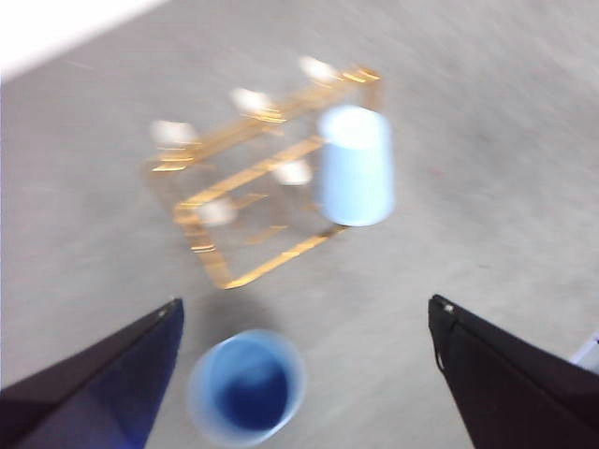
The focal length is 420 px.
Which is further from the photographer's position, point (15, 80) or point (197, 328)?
point (15, 80)

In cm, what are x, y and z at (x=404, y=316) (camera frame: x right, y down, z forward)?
(10.8, 10.1, 46.8)

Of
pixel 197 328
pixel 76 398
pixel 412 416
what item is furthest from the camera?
pixel 197 328

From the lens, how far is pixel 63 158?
1.886 ft

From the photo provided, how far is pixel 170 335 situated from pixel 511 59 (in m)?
0.663

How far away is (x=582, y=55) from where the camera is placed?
2.038ft

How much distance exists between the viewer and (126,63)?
64.5 centimetres

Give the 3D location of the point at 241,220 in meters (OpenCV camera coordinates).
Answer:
(-0.081, -0.006, 0.525)

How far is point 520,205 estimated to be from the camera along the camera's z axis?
1.712 ft

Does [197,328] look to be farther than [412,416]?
Yes

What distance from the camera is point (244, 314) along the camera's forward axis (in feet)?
1.559

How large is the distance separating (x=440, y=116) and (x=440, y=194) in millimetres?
122

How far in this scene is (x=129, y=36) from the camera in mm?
666

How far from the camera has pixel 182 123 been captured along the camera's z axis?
23.41 inches

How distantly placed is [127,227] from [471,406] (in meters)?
0.496

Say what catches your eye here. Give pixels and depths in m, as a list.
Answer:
- upright cup (248, 385): 0.402 m

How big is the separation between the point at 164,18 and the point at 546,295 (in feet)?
2.203

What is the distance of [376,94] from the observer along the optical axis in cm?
60.2
